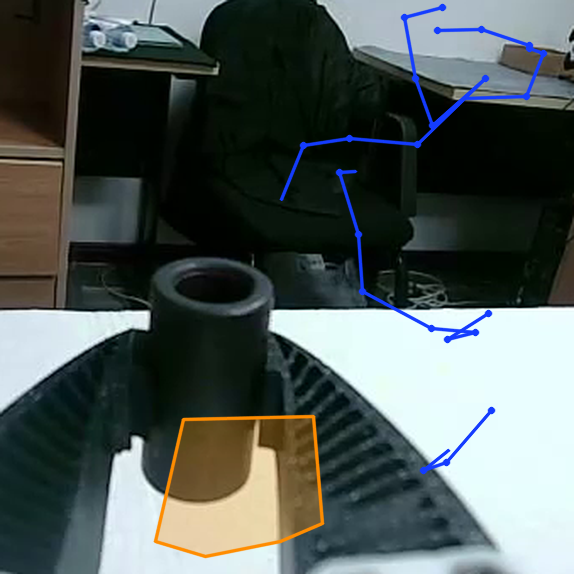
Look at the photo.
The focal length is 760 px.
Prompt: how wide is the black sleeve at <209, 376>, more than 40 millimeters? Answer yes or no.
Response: No

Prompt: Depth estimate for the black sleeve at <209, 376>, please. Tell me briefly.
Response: 123 millimeters, roughly.

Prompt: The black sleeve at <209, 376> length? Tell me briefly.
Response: That's around 42 millimeters.

